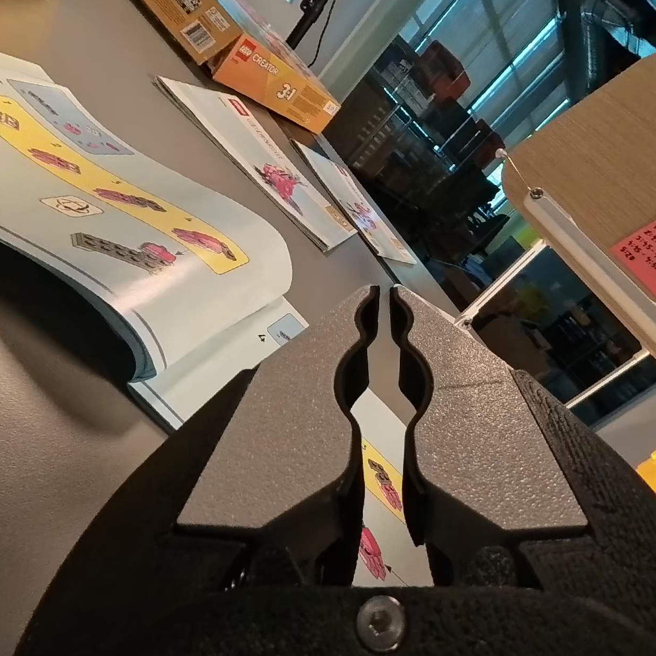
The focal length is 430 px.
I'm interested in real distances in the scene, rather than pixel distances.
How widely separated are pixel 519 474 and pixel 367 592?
0.033 meters

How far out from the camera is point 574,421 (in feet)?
0.251

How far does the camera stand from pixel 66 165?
0.713ft

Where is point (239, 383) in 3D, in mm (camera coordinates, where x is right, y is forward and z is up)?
(-18, 96, -12)

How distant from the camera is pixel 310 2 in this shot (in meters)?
0.919

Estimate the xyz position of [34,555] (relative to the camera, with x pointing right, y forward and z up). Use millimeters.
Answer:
(-69, 115, -56)

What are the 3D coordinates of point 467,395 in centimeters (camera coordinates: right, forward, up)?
(3.0, 8.6, -1.4)

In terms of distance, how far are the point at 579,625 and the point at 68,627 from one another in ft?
0.206

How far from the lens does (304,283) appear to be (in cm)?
31.1

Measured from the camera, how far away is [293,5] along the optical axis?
3.200m

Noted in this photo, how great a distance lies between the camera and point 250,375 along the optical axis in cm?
9.8

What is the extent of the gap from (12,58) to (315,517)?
30.3 centimetres

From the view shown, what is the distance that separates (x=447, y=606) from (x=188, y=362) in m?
0.156

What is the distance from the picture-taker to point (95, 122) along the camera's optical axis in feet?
0.876

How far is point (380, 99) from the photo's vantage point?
3.609 m

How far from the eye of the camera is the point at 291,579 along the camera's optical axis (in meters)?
0.059
